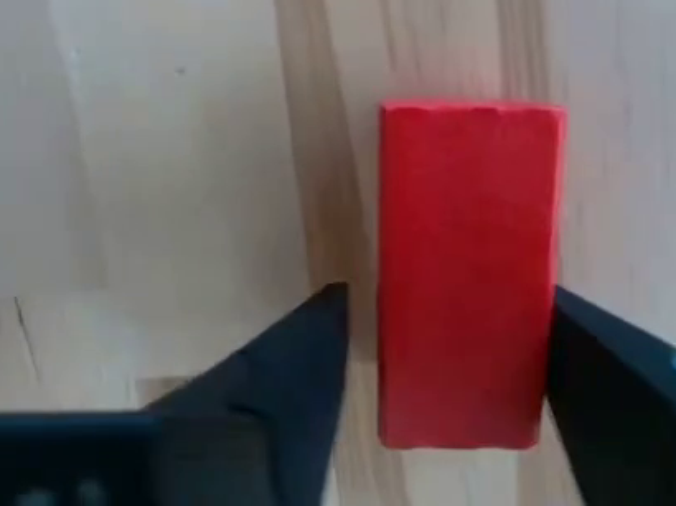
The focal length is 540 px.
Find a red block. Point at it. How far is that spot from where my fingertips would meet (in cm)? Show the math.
Where the fingertips would meet: at (449, 302), depth ~ 10.9 cm
Red block: at (469, 277), depth ~ 8.8 cm
Forward = object depth - fingertip depth = 8.8 - 10.9 = -2.1 cm
Right of the fingertips ~ 0.1 cm
Down from the fingertips ~ -0.8 cm
Straight-line distance = sqrt(forward**2 + right**2 + down**2) = sqrt((-2.1)**2 + 0.1**2 + (-0.8)**2) = 2.2 cm
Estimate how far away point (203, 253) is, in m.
0.119
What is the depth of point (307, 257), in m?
0.119
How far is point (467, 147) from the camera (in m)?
0.083
